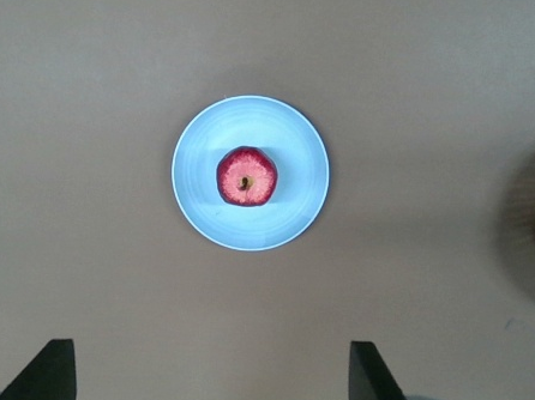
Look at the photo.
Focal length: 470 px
Q1. Estimate the sideways and vertical offset of the apple from the gripper's line of sight. I need it in millimetres. Just the number. Count right and down as positive.
A1. 15, -53

Q2. how much further forward from the fingertips to the apple
I need it in millimetres. Just the number.
A2. 371

